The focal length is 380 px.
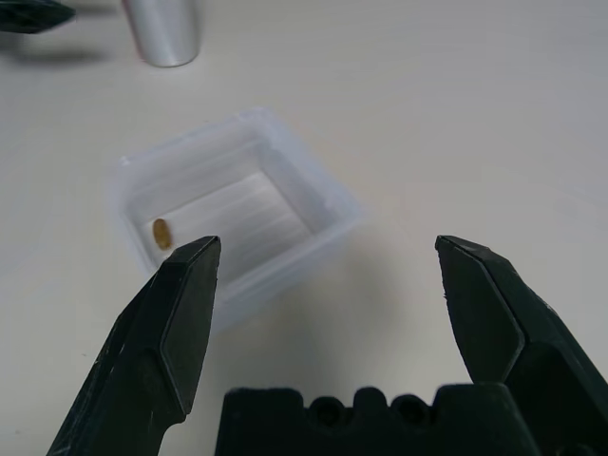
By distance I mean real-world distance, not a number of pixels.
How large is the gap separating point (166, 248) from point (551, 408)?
21.3cm

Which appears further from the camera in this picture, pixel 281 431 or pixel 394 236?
pixel 394 236

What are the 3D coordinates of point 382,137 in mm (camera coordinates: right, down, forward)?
(72, -75, 315)

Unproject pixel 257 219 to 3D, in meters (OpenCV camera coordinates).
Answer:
(-0.026, -0.005, 0.255)

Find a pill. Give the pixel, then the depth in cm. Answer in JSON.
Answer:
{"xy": [162, 235], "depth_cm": 23.4}

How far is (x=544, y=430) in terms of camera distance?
75 millimetres

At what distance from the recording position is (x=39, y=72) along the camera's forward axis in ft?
1.196

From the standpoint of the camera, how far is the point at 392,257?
24.4 cm

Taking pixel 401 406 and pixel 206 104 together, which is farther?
pixel 206 104

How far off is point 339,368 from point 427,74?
308 mm

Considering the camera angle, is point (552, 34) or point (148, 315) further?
point (552, 34)

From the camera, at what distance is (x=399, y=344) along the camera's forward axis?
213 millimetres

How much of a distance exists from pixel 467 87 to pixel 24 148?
1.311ft

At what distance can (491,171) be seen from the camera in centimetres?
29.4

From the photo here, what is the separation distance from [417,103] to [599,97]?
184 millimetres

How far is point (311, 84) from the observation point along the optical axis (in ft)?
1.186

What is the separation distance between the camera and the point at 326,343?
212 millimetres

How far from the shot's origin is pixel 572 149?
314 mm
